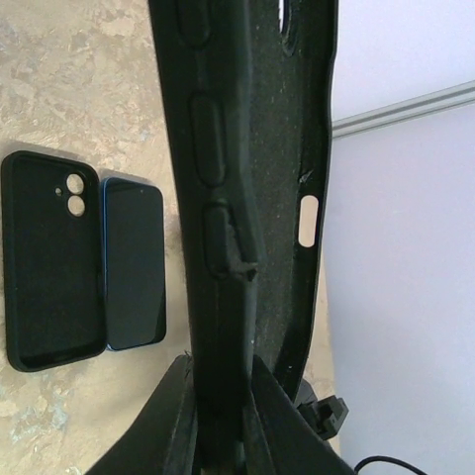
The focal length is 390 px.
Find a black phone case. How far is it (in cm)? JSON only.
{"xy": [51, 246], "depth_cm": 28.1}
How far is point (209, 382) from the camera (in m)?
0.072
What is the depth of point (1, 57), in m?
0.271
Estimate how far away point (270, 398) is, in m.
0.068
